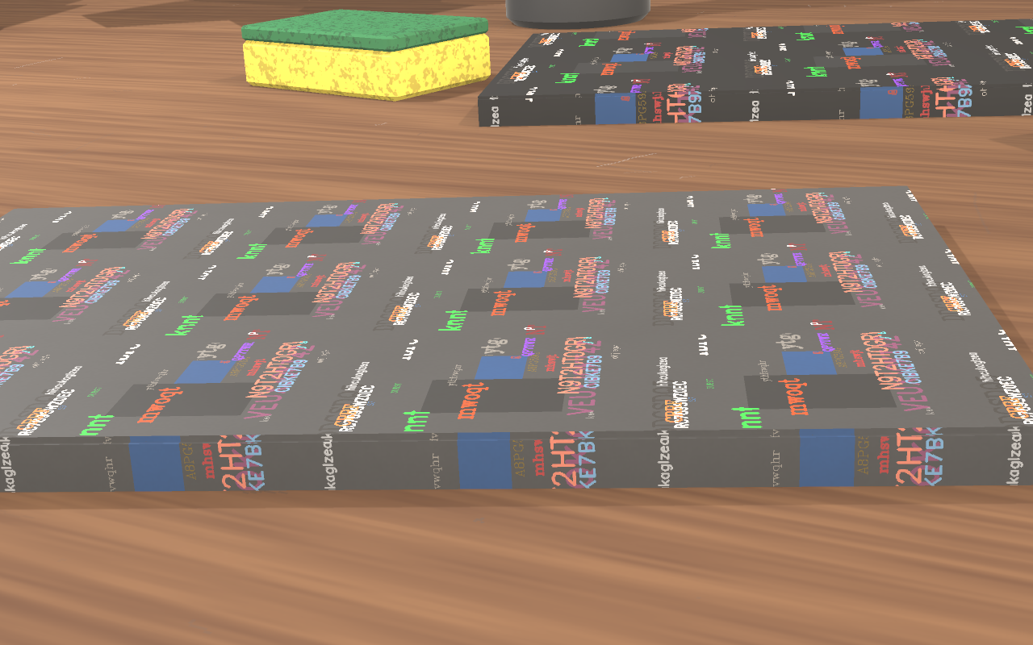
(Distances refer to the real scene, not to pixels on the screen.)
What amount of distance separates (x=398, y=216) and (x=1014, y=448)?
0.187m

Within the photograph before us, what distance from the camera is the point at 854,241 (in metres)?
0.343

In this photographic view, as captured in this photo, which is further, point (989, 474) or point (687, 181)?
point (687, 181)

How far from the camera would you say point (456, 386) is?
10.51 inches

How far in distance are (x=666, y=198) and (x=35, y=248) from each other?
0.515ft

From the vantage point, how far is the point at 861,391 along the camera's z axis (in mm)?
256

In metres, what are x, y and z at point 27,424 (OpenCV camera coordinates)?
(-0.083, 0.017, 0.259)

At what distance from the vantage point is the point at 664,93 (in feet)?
1.737

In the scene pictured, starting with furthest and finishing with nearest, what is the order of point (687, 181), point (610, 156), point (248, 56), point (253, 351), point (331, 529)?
point (248, 56) > point (610, 156) > point (687, 181) > point (253, 351) > point (331, 529)

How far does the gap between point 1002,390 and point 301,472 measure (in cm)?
11.7

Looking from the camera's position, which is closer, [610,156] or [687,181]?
[687,181]

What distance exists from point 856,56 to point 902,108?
0.233 ft

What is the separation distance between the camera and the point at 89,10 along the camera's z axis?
969 mm

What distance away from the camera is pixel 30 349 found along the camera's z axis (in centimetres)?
29.8

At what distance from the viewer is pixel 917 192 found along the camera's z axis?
1.384 ft

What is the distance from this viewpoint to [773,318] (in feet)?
0.966

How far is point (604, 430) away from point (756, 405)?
27mm

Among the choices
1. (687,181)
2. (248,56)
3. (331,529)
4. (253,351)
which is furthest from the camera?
(248,56)

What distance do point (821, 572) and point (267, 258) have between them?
0.177m

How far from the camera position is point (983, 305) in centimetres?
29.6

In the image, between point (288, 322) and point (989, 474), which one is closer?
point (989, 474)

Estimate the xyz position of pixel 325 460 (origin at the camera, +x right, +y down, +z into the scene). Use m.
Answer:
(-0.031, 0.023, 0.249)

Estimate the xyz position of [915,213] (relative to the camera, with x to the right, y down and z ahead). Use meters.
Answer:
(0.095, -0.026, 0.364)
